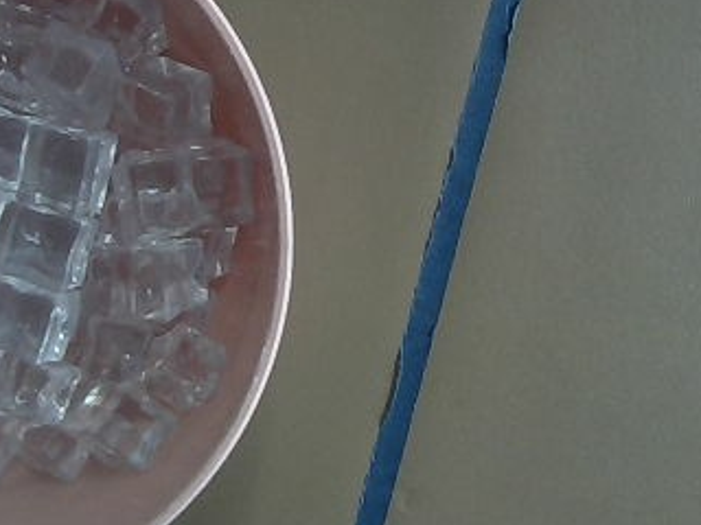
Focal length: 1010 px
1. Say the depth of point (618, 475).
14.1in from the camera.
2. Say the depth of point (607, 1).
13.4in from the camera.
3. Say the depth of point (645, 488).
14.1in from the camera.
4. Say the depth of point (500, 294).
13.9in from the camera.
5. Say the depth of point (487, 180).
13.7in from the camera.
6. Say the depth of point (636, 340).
13.9in from the camera.
